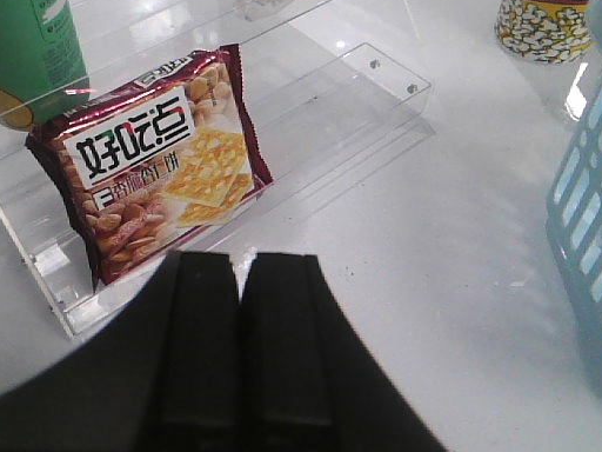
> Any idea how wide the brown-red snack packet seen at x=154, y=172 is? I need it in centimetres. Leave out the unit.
13.6
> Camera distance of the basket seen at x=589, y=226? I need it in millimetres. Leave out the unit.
363
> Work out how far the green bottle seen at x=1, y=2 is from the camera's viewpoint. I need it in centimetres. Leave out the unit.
29.7
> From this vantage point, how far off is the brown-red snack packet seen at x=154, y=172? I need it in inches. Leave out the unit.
14.3
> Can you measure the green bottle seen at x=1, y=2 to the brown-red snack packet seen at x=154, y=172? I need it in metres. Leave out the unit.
0.129
